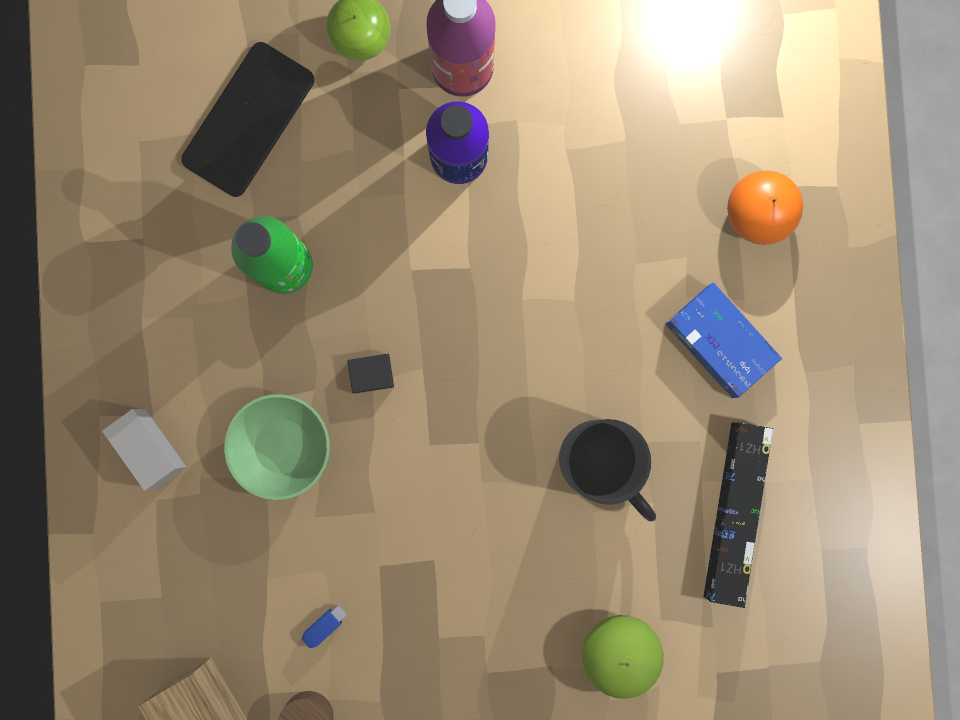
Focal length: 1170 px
Could you estimate how far the surface at (698, 234) is from the camera? Use a full sentence.
=> The photo places the surface at (698, 234) at a depth of 1.24 metres.
Please report the distance between the lens and the phone at (248, 119). Use a full sentence.
=> Along the camera's viewing axis, the phone at (248, 119) is 1.24 metres out.
Determine the distance from the surface at (844, 287) to the surface at (222, 159). Reply in plain English.
=> Straight-line distance, the surface at (844, 287) to the surface at (222, 159): 0.67 metres.
Please determine how far apart the box at (723, 341) and the bowl at (277, 447) are. Use a full sentence.
=> The real-world distance between the box at (723, 341) and the bowl at (277, 447) is approximately 0.48 metres.
How far does the camera sit from the box at (723, 341)? Use a full sentence.
=> The box at (723, 341) has a depth from the camera of 1.20 metres.
How far is the surface at (307, 415) from where the picture was taken? Use a full sentence.
=> The estimated depth of the surface at (307, 415) from the camera is 1.21 metres.
How far away from the viewer does the bowl at (277, 447) sit? Tell me briefly.
=> The bowl at (277, 447) sits 1.22 metres from the camera.
Are the camera and the surface at (290, 640) separated by more than 2 metres? Yes or no?
=> No
